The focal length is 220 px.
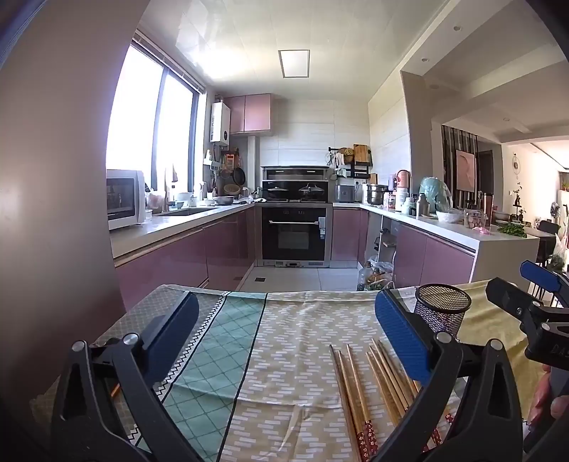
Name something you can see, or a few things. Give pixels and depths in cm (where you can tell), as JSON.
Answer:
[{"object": "patterned tablecloth", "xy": [285, 355], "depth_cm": 27.6}, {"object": "cup", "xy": [442, 309]}]

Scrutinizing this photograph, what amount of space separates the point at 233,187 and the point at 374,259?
1.981m

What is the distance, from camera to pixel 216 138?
7.854ft

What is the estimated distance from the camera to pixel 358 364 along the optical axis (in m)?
0.251

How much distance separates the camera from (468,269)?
0.639 m

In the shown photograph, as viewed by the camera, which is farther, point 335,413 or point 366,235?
point 366,235

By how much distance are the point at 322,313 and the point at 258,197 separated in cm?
246.6

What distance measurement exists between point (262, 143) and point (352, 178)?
1344 millimetres

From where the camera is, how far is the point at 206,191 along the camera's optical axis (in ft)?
7.694

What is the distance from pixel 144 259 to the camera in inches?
26.14

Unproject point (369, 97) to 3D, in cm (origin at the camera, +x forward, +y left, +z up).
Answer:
(245.8, -114.2, 182.1)

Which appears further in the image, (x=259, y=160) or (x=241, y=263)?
(x=259, y=160)

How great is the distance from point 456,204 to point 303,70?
3.128 meters

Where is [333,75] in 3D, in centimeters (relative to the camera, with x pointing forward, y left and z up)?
(199.7, -54.0, 175.5)

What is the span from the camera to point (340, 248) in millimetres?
2559

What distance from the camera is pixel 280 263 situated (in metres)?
2.637

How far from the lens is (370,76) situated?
6.237 ft

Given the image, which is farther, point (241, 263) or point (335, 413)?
point (241, 263)
